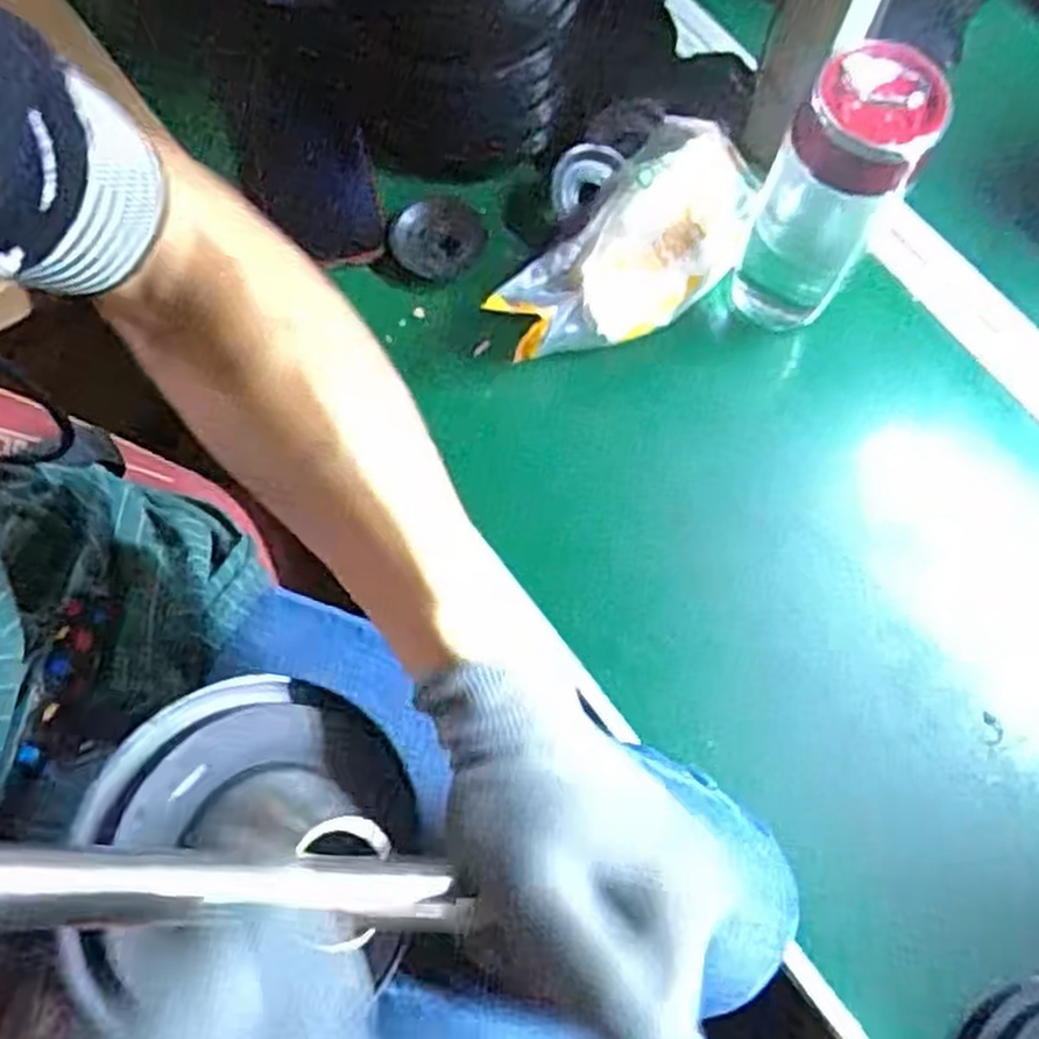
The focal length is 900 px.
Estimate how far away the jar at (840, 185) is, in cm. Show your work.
Endpoints: (915, 48), (753, 323)
Real span ≈ 17.9 cm
Apparent span = sqrt((915 - 753)^2 + (323 - 48)^2) = 319 px
Distance from the camera = focal length * real span / apparent span = 900 * 17.9 / 319 = 50.5 cm
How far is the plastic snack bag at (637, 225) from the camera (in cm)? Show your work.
Endpoints: (731, 142), (514, 361)
Real span ≈ 19.5 cm
Apparent span = sqrt((731 - 514)^2 + (361 - 142)^2) = 308 px
Distance from the camera = focal length * real span / apparent span = 900 * 19.5 / 308 = 57.0 cm
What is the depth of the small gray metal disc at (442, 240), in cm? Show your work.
Endpoints: (386, 239), (487, 239)
Real span ≈ 6.6 cm
Apparent span = 487 - 386 = 101 px
Distance from the camera = focal length * real span / apparent span = 900 * 6.6 / 101 = 58.8 cm
